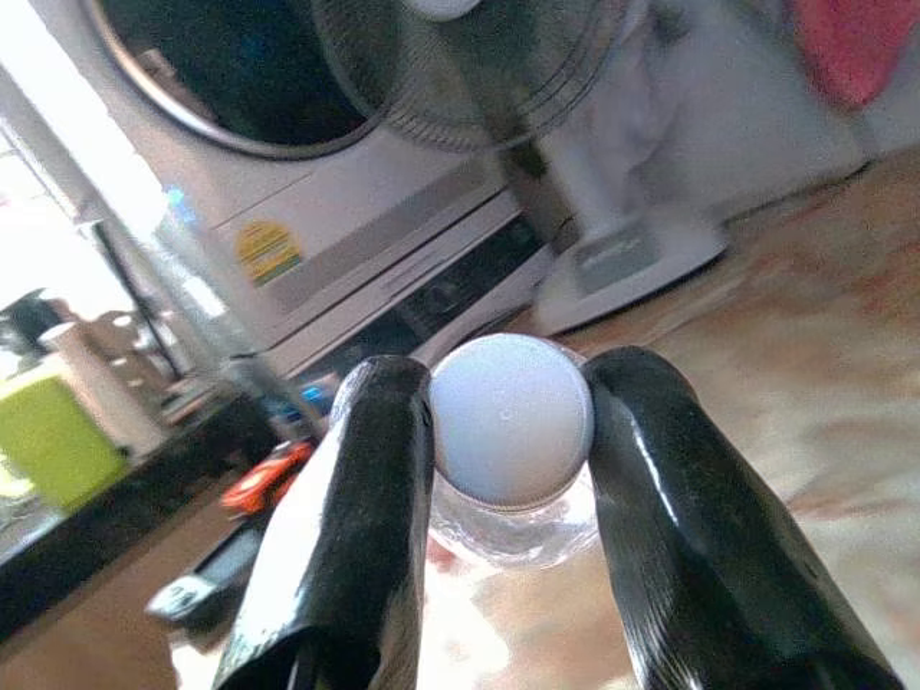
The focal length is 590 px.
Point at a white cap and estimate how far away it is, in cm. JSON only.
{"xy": [512, 408], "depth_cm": 9.3}
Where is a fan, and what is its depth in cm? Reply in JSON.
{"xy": [462, 75], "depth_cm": 62.3}
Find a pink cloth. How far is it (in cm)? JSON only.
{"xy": [851, 39], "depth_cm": 62.3}
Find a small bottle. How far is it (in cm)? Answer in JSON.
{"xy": [512, 502], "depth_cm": 8.9}
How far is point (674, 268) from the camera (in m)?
0.59
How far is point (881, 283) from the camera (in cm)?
41.4
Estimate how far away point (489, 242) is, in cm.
95.5
